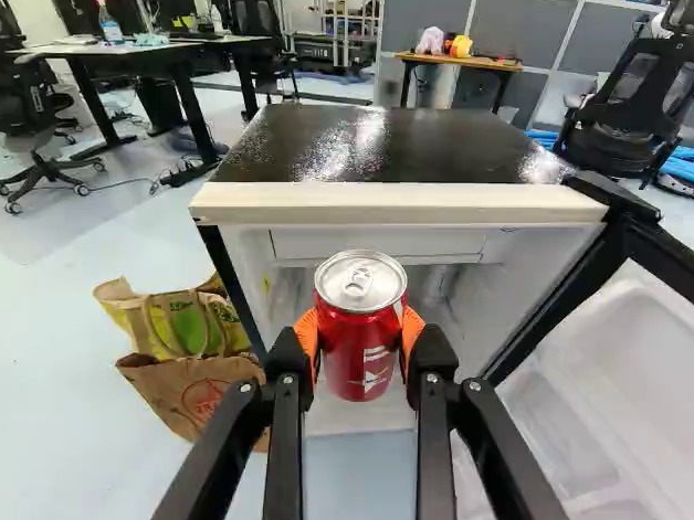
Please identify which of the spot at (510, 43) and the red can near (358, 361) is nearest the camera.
The red can near (358, 361).
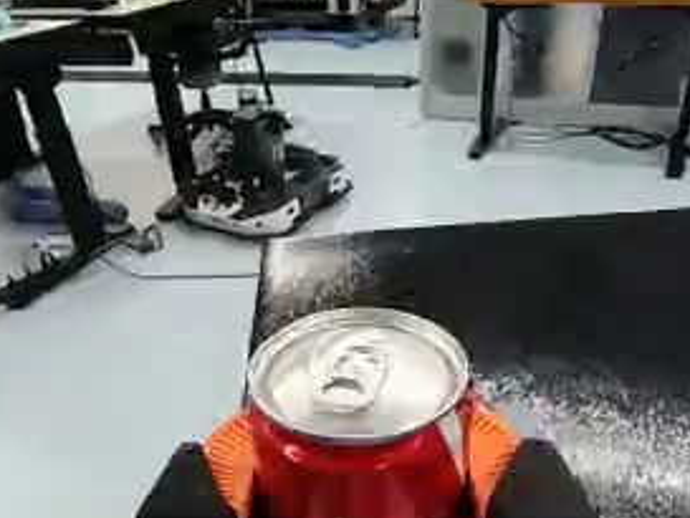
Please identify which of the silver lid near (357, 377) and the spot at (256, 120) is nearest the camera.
The silver lid near (357, 377).
